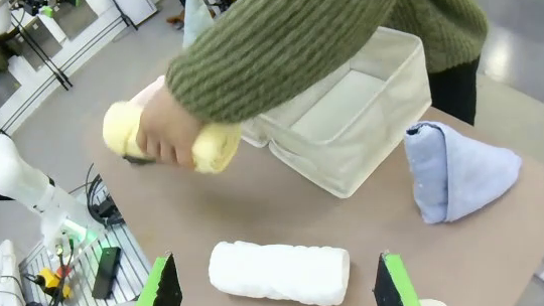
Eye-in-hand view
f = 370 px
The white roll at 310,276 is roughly 3.1 inches across.
